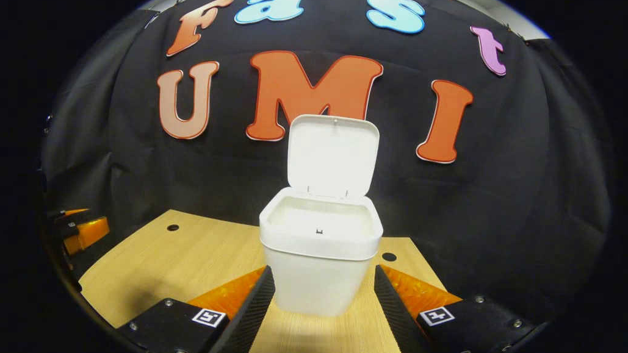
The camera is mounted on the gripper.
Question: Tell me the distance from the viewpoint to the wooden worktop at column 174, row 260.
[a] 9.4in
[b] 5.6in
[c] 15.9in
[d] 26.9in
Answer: c

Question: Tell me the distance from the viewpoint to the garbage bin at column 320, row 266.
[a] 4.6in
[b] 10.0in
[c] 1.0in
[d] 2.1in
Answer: b

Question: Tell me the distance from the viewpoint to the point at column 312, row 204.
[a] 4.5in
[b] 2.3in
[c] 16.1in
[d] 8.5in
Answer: c

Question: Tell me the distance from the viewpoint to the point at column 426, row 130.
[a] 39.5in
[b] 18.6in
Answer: b

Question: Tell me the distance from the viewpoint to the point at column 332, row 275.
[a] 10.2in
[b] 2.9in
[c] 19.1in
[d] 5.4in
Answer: a

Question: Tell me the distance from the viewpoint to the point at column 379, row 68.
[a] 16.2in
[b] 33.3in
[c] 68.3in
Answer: a

